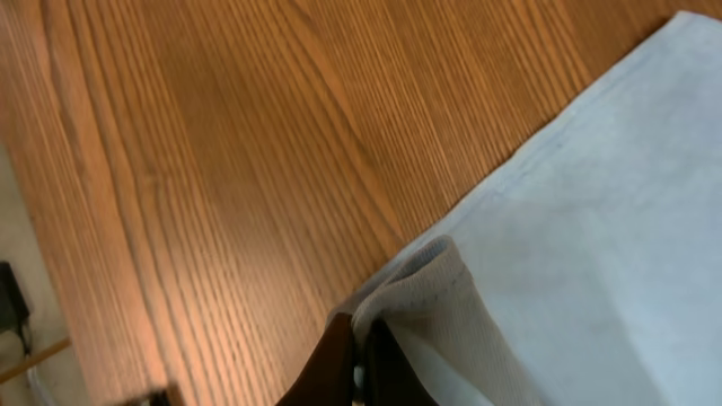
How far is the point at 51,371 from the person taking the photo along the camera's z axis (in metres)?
1.188

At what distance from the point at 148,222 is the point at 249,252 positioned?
3.22 inches

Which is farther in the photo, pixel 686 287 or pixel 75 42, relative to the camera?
pixel 75 42

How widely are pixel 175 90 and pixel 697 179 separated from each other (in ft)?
1.228

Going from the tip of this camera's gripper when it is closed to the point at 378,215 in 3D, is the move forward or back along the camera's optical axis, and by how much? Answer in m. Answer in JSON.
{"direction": "forward", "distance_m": 0.165}

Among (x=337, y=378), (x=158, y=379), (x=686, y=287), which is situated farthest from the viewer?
(x=158, y=379)

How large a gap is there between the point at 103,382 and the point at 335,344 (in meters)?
0.290

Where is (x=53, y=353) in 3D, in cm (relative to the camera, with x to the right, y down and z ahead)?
(-100.8, 48.8, 118.4)

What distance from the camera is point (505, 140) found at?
25.4cm

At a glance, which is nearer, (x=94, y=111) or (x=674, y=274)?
(x=674, y=274)

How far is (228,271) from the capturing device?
10.52 inches

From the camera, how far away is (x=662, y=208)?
243 millimetres

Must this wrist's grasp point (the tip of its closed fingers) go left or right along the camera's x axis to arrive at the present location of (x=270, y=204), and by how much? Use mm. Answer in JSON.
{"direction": "left", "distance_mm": 66}

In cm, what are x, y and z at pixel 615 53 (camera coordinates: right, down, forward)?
(17.5, -10.4, 25.0)

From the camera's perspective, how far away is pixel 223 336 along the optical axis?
0.265 metres

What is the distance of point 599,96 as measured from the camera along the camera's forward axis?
250 mm

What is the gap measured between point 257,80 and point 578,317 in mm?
281

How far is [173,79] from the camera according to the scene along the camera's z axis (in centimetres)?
27.8

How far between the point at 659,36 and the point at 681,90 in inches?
1.58

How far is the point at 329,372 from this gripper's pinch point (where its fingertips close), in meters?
0.031

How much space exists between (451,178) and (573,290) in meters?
0.111

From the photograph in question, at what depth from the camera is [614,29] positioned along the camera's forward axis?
25.1cm

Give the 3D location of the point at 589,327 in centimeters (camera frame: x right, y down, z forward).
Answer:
(15.2, 8.3, 24.4)

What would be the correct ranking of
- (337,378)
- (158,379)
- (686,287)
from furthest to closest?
(158,379), (686,287), (337,378)

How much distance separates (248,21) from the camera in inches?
10.82

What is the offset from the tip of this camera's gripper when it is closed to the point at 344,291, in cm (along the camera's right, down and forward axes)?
(-1.2, 2.8, 16.4)

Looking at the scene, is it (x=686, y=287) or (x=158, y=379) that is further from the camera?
(x=158, y=379)
